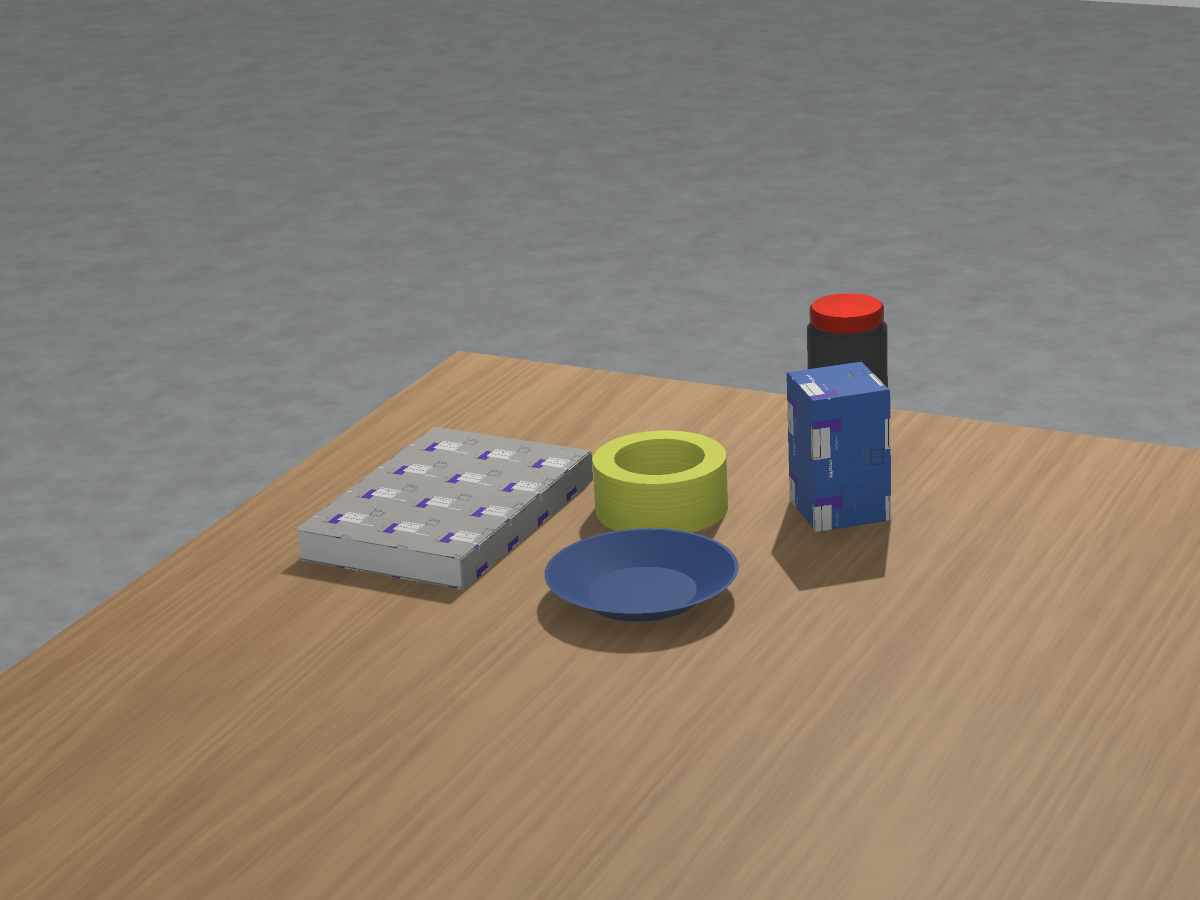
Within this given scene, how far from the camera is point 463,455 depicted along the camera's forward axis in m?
2.282

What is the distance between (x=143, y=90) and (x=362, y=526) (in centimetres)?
436.5

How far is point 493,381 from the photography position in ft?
8.245

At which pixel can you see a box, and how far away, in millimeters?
(839, 446), 2143 millimeters

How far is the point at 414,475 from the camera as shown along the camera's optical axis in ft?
7.375

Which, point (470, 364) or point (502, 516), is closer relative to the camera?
point (502, 516)

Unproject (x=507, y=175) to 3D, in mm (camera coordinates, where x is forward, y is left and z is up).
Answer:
(5550, 194, 576)

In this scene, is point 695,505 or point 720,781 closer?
point 720,781

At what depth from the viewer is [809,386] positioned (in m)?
2.151

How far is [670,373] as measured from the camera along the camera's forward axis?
4.469 m

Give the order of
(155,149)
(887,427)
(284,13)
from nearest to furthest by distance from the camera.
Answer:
(887,427)
(155,149)
(284,13)

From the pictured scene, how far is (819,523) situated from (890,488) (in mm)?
65

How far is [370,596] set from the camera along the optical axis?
210.1 centimetres

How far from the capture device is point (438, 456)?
7.490 feet

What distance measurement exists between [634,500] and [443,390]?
388 millimetres

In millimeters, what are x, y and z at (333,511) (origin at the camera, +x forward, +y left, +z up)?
(2188, 220, -51)

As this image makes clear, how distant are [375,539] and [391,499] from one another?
78 millimetres

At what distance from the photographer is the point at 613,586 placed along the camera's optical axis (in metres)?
2.086
